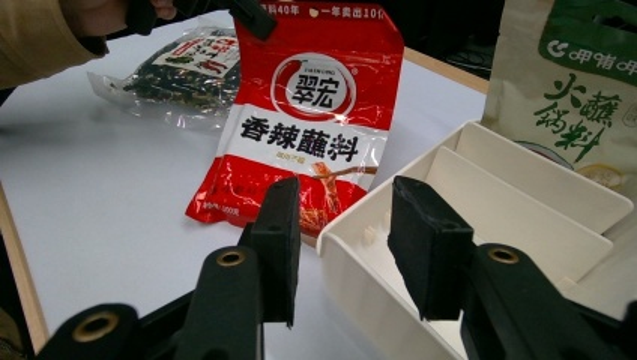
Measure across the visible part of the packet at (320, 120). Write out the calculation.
Physical size ≈ 15.2 cm
Opposite edges: (236, 99), (386, 138)
Size in the image = √((386 - 236)² + (138 - 99)²) = 155 px
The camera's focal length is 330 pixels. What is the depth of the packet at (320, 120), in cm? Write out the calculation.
Distance from the camera = focal length · physical size / size in the image = 330 · 15.2 / 155 = 32.4 cm
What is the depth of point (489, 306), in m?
0.061
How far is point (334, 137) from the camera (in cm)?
29.4
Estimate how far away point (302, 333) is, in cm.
22.1
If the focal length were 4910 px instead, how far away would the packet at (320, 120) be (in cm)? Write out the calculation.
Distance from the camera = focal length · physical size / size in the image = 4910 · 15.2 / 155 = 481.5 cm
